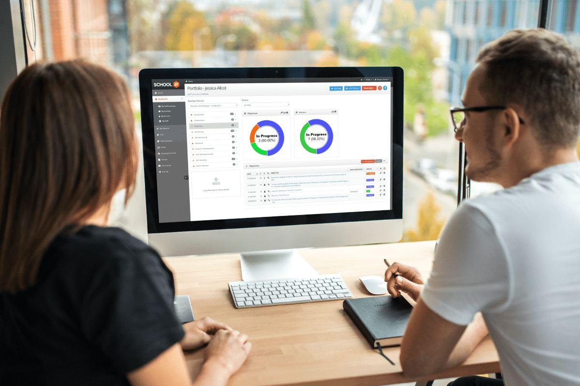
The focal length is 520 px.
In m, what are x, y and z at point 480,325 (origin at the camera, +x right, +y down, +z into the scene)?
(0.39, 0.27, 1.05)

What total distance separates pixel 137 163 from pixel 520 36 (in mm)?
724

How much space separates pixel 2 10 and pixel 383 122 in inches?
42.5

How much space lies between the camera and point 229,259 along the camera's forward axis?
1.54 m

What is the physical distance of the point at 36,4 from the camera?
1.91m

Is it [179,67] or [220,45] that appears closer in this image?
[179,67]

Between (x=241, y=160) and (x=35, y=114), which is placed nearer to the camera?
(x=35, y=114)

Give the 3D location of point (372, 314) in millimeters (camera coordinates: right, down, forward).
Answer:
(182, 267, 1140)

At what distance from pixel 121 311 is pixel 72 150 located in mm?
241

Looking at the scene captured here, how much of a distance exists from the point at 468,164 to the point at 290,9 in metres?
1.83

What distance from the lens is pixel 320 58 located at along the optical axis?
8.95ft

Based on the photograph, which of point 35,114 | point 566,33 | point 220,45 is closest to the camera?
point 35,114

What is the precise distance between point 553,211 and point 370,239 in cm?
63

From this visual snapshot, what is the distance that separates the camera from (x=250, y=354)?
3.34ft

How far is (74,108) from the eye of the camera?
2.47 feet

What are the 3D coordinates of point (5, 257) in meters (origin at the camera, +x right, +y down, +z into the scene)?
(-0.41, 0.09, 0.75)

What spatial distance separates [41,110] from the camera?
2.44 feet

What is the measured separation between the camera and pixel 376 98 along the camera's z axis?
1.36 meters

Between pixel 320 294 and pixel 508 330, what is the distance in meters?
0.49

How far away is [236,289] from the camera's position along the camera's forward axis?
129 cm

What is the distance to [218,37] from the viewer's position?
259 cm

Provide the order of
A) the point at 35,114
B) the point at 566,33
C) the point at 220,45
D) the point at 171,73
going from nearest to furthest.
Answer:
the point at 35,114, the point at 171,73, the point at 566,33, the point at 220,45
